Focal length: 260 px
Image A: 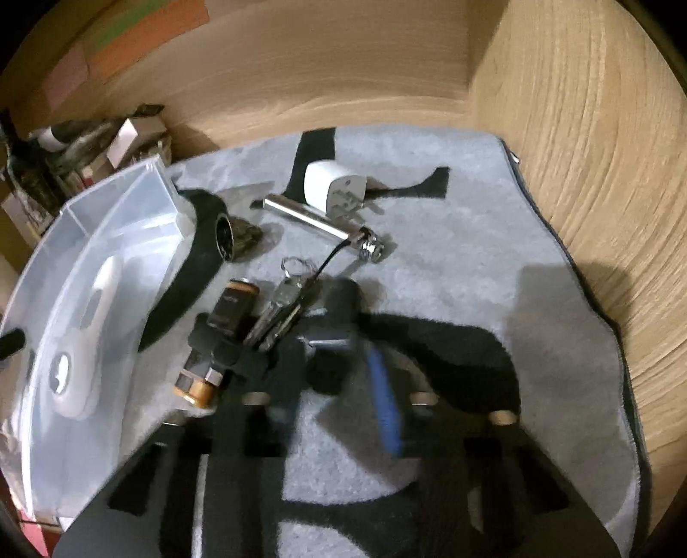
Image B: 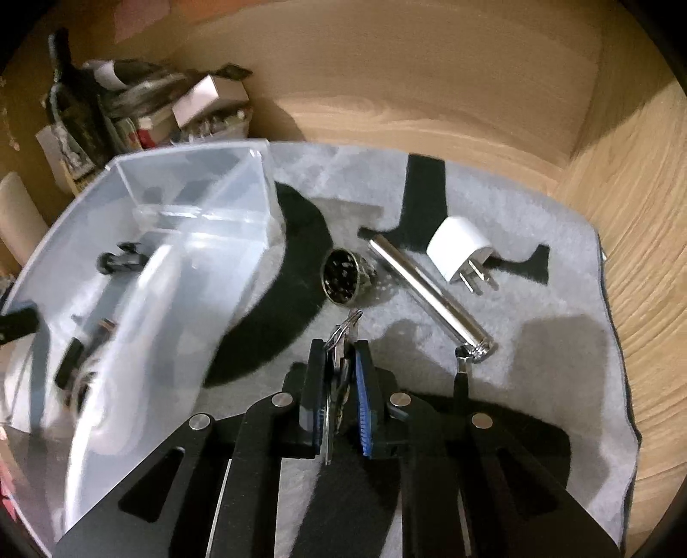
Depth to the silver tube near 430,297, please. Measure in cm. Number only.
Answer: 15.3
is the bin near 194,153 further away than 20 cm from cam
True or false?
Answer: false
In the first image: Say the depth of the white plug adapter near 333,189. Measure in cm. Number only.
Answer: 17.2
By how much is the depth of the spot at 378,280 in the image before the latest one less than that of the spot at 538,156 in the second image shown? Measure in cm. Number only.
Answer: 7.9
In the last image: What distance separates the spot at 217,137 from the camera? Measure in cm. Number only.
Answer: 24.7
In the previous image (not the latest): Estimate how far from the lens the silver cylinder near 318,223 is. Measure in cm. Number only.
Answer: 17.6
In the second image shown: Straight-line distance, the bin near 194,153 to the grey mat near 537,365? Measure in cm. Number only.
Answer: 27.0
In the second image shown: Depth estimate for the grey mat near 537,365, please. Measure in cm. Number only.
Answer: 13.0
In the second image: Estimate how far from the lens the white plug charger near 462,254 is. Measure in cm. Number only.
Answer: 15.1
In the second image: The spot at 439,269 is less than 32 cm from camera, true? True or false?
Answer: true
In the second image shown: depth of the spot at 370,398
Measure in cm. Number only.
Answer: 7.7
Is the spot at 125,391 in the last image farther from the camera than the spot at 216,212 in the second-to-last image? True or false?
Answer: false
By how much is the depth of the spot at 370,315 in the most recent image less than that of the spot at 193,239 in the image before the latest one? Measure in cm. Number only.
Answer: 4.3
